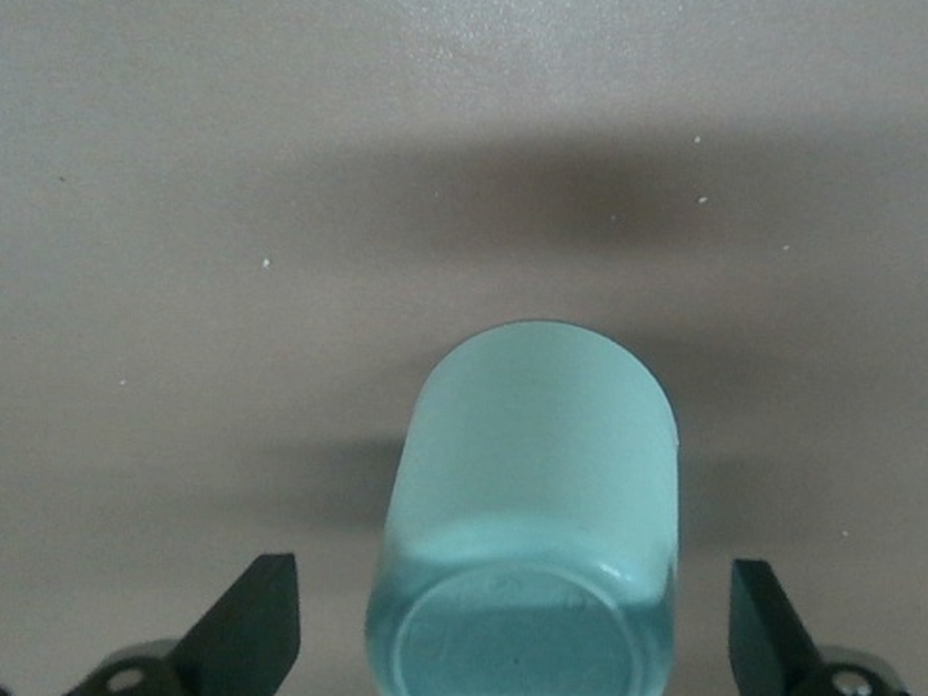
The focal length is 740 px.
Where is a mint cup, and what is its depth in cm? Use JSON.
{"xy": [527, 582], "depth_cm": 12.3}
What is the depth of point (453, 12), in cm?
17.5
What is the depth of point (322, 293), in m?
0.197
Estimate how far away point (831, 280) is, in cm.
19.0
